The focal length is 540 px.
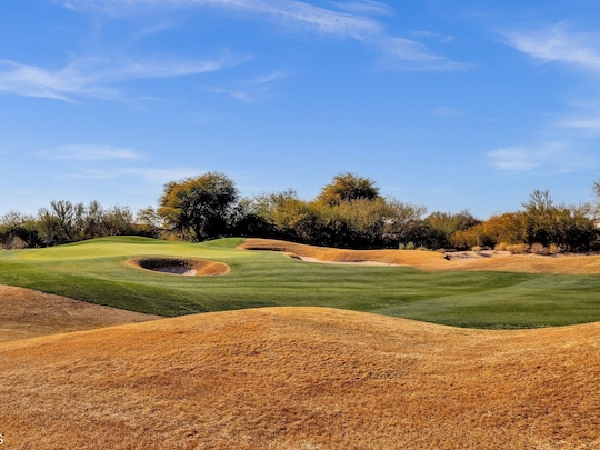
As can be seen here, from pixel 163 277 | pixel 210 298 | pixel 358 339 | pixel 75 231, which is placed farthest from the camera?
pixel 75 231

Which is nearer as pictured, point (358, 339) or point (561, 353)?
point (561, 353)

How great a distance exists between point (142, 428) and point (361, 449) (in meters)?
2.33

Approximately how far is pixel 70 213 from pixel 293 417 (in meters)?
51.3

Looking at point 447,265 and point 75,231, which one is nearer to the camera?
point 447,265

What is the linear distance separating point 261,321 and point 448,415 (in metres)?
4.20

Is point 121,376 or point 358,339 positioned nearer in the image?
point 121,376

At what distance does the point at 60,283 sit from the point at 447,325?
1195 cm

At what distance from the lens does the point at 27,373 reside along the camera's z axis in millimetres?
7524

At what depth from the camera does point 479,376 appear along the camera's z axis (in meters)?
6.70

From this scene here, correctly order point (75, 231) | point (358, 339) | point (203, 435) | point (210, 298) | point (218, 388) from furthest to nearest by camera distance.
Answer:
1. point (75, 231)
2. point (210, 298)
3. point (358, 339)
4. point (218, 388)
5. point (203, 435)

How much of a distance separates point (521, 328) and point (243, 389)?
7.68 m

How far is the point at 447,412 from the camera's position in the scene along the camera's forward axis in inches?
229

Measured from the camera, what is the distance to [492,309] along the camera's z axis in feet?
47.3

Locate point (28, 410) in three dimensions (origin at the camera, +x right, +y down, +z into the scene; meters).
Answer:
(-3.23, 2.20, 6.26)

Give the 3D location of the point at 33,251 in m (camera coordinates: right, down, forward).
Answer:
(-16.08, 1.62, 31.83)

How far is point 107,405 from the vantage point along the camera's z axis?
6.29 meters

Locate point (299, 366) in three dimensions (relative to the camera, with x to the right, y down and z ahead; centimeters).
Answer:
(-1, 189, 719)

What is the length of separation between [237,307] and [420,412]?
33.5ft

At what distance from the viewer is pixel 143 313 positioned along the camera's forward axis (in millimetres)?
14967

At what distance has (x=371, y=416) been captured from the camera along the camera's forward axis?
5.83 meters

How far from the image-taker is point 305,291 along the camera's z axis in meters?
18.2

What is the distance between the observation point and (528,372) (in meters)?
6.55
